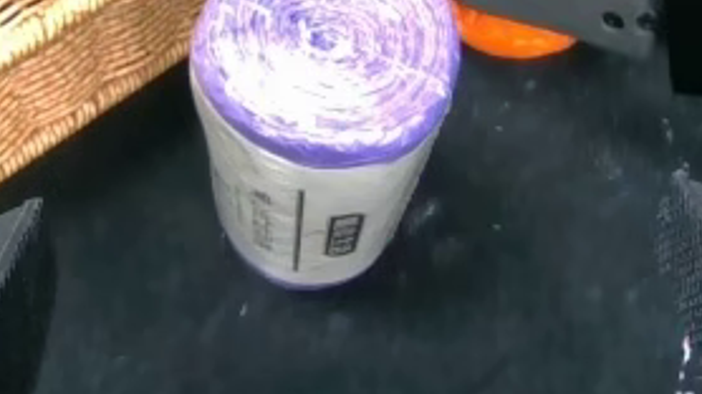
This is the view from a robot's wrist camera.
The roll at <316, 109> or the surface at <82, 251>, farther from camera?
The more distant is the surface at <82, 251>.
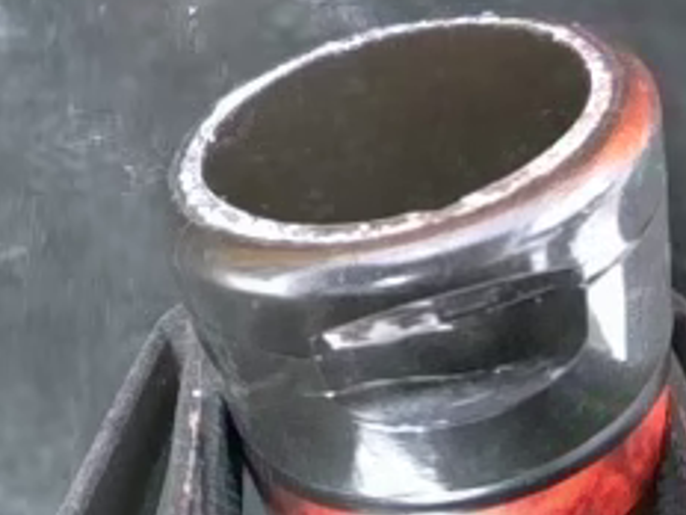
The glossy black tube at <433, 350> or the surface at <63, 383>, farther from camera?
The more distant is the surface at <63, 383>.
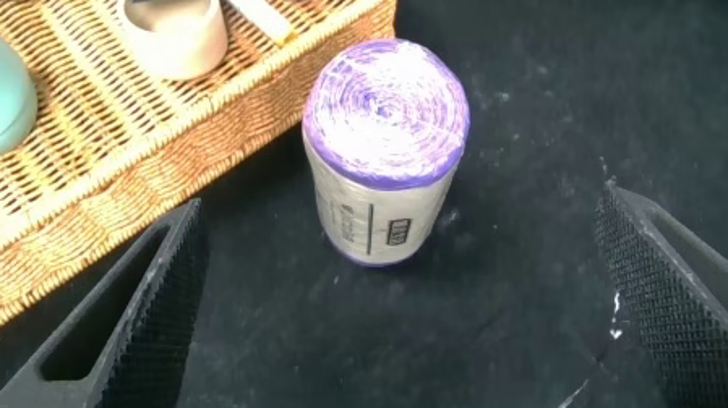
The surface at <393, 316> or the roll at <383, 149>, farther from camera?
The more distant is the surface at <393, 316>.
